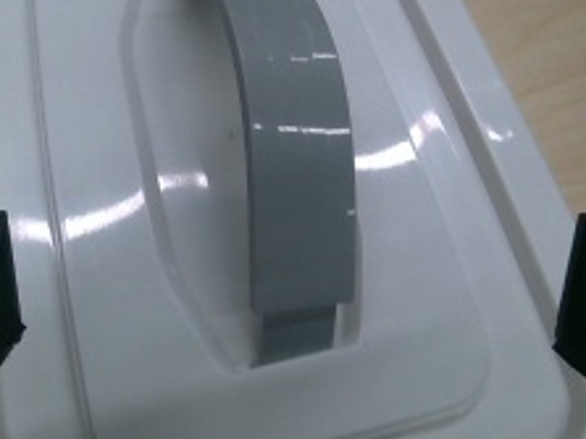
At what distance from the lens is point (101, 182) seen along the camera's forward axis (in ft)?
0.478

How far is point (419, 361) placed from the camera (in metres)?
0.140

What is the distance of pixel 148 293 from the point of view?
13.5cm

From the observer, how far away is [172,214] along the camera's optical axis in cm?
14.5

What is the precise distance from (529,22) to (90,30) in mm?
147

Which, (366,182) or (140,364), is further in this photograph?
(366,182)

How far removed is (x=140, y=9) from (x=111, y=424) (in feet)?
0.399

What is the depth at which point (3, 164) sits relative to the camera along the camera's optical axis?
14.6cm

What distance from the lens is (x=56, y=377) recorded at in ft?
0.420

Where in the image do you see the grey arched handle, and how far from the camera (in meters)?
[290,138], 0.119 meters

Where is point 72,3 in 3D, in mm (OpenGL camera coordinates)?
(-69, 67, -170)

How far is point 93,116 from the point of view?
6.08 inches

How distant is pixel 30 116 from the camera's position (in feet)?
0.501

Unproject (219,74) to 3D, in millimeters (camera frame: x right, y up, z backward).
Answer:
(-22, 42, -165)

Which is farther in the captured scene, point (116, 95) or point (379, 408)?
point (116, 95)

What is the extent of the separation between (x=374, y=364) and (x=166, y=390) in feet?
0.159

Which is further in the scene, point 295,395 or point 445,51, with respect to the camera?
point 445,51

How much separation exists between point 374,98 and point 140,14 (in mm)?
76
